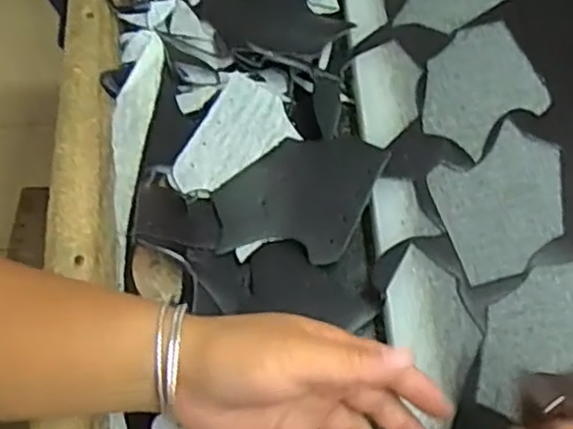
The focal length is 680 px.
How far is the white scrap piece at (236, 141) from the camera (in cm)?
52.9
